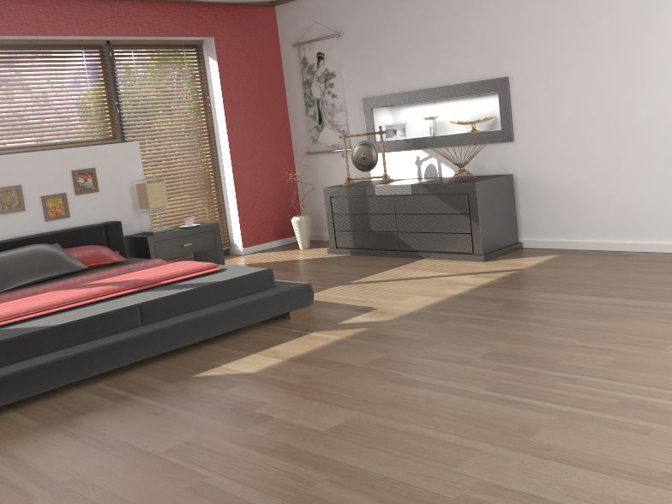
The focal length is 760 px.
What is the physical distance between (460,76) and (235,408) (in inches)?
155

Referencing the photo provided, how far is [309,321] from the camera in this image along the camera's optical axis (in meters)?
4.55

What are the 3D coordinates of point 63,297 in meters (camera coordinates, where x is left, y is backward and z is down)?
(1.50, -4.27, 0.25)

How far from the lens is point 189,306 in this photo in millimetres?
4330

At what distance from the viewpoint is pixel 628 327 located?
3.66 metres

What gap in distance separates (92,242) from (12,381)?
9.05 feet

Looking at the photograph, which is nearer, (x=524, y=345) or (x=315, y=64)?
(x=524, y=345)

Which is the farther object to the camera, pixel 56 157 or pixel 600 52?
pixel 56 157

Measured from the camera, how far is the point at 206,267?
4.83 m

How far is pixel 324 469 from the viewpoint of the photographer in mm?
2548

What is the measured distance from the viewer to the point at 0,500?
2.64 metres

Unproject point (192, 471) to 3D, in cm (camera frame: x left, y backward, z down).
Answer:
(49, -266, 76)

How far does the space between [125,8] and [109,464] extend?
15.9ft

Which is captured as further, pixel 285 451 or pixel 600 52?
pixel 600 52

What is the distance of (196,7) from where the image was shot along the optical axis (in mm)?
7067

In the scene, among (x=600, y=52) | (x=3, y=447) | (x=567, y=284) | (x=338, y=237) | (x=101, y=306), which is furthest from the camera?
(x=338, y=237)

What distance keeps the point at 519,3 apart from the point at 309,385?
3715 millimetres

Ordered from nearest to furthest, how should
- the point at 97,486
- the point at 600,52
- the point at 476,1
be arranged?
the point at 97,486
the point at 600,52
the point at 476,1

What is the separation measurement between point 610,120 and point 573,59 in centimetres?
53

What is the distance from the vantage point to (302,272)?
20.4 ft

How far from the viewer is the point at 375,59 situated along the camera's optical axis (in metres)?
6.87

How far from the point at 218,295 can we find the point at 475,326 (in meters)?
1.50

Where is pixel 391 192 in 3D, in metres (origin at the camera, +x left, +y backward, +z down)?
(-0.46, -6.28, -0.49)
